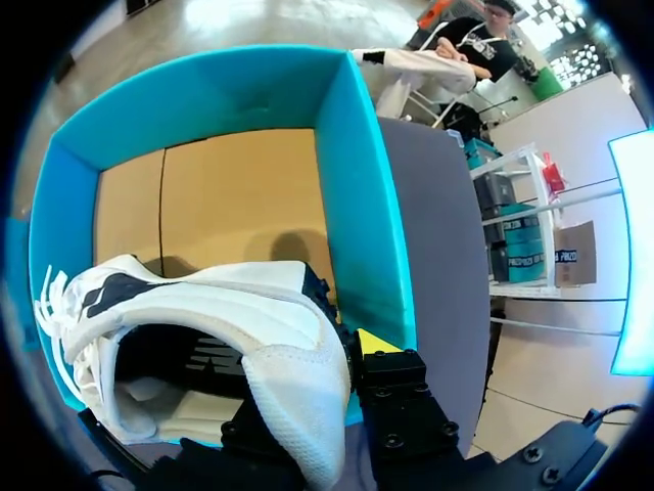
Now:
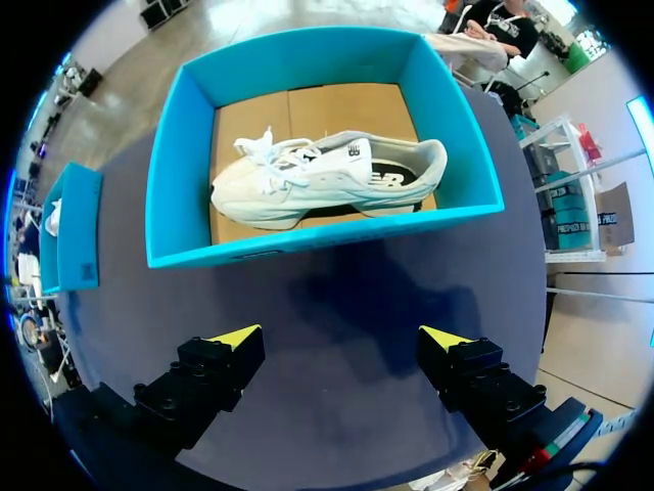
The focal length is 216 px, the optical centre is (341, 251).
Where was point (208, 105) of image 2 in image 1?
[89, 171]
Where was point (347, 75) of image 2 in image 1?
[238, 120]
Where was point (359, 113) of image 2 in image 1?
[244, 183]
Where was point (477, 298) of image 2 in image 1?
hidden
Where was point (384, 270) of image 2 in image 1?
hidden
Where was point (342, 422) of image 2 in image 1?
out of view
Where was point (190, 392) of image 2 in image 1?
on the gripper
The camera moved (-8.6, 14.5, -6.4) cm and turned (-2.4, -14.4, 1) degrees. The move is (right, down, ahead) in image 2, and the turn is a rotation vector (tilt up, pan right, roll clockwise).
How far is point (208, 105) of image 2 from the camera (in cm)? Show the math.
Match in image 1: (89, 171)
Lens distortion: too large to triangulate
Depth by eye: about 26.6 cm
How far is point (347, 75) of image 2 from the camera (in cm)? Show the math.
Match in image 1: (238, 120)
Lens distortion: too large to triangulate
Depth by eye: about 28.6 cm
